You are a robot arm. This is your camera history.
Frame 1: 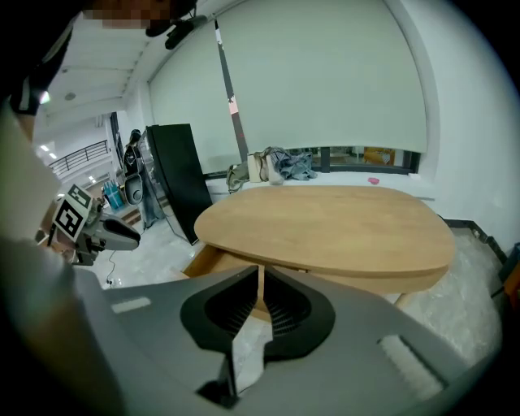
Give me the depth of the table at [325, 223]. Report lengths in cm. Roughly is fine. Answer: Around 32 centimetres.
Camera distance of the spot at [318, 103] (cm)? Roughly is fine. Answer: Around 73 centimetres.
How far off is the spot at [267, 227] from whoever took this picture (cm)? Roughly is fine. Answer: Around 36 centimetres.
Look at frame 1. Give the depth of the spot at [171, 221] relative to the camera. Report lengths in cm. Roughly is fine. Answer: Around 104 centimetres.
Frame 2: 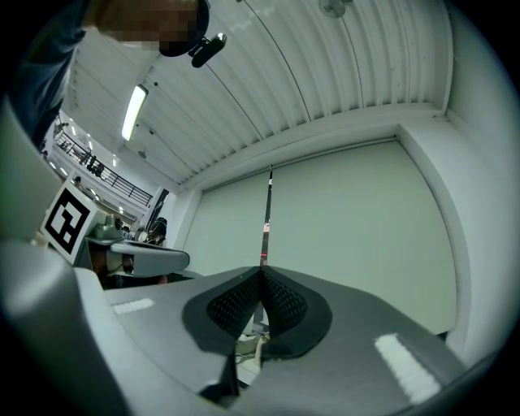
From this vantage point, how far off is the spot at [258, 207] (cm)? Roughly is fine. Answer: Around 151 centimetres.
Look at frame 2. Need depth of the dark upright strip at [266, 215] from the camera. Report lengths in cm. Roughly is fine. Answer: Around 139 centimetres.
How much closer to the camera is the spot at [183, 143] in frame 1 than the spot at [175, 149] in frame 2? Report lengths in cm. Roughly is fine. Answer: 105 centimetres.
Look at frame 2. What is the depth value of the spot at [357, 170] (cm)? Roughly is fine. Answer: Around 101 centimetres.
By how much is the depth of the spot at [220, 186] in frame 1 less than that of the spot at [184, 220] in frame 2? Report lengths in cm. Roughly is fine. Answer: 83 centimetres.
